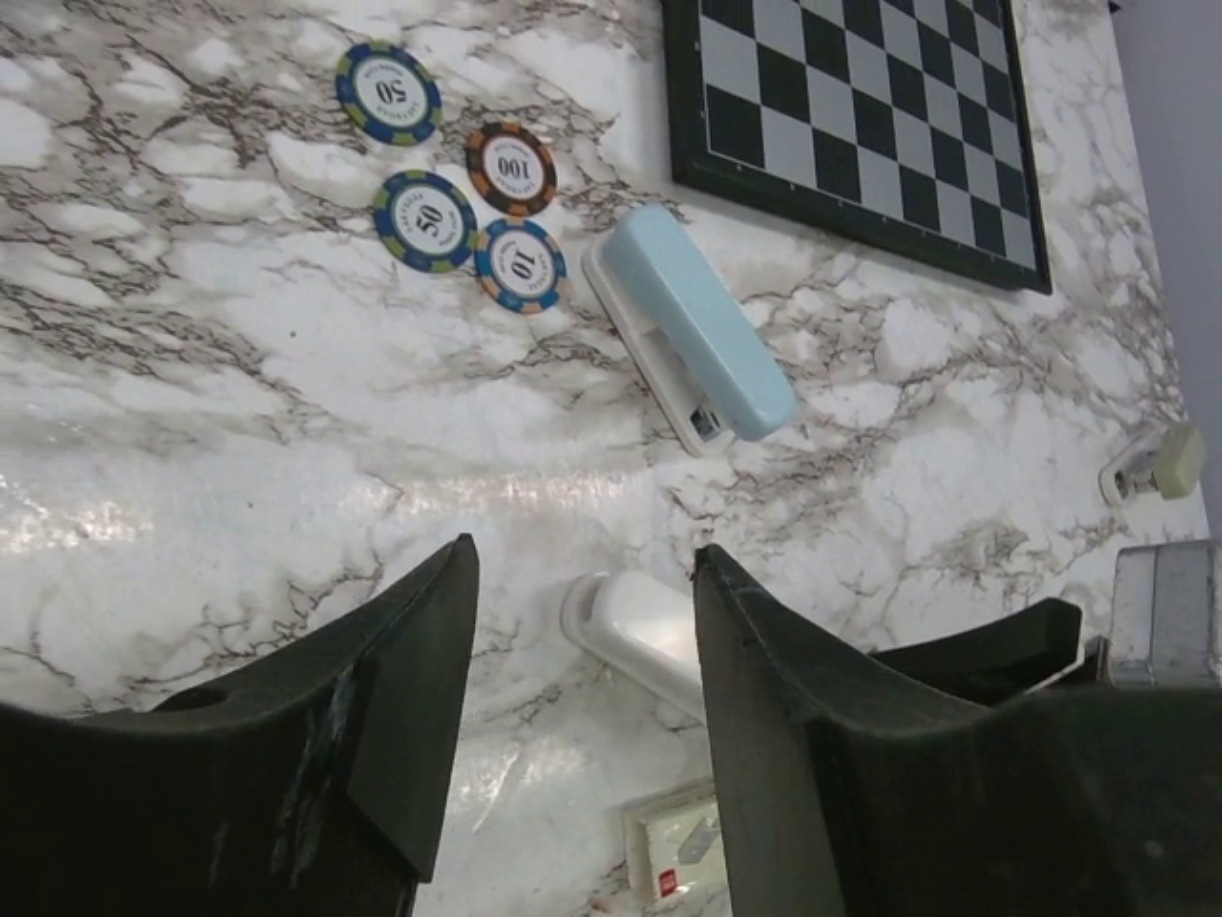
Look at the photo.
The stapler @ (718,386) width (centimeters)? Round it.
5 cm

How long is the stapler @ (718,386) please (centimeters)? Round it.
10 cm

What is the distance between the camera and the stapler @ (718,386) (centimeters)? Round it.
30 cm

